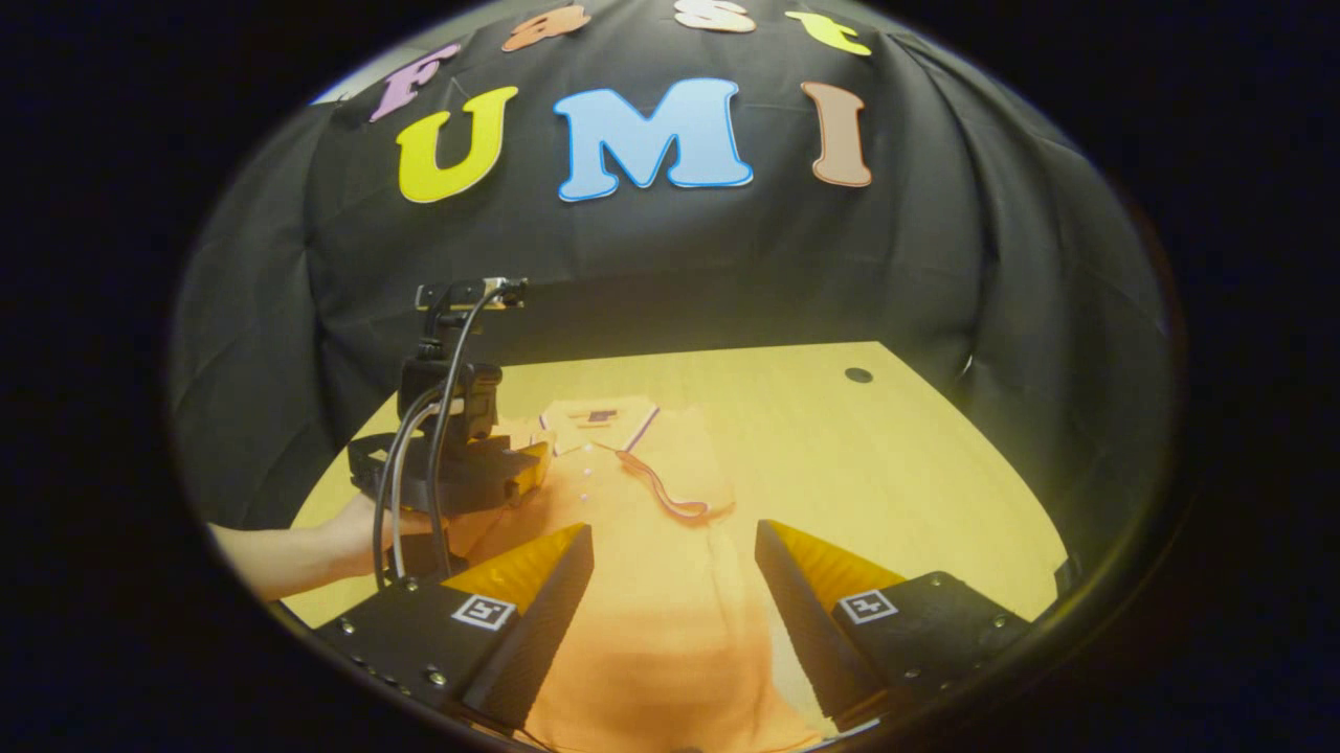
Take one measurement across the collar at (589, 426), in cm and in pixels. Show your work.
Actual size ~ 14.9 cm
Edges: (545, 429), (651, 422)
Apparent size = sqrt((651 - 545)**2 + (429 - 422)**2) = 106 px
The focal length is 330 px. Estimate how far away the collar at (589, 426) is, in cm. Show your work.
Distance from the camera = focal length * actual size / apparent size = 330 * 14.9 / 106 = 46.4 cm
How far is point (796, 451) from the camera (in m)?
0.388
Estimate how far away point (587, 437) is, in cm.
42.3
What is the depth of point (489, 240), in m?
0.518
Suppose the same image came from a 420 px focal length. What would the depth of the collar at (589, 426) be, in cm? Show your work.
Distance from the camera = focal length * actual size / apparent size = 420 * 14.9 / 106 = 59.0 cm
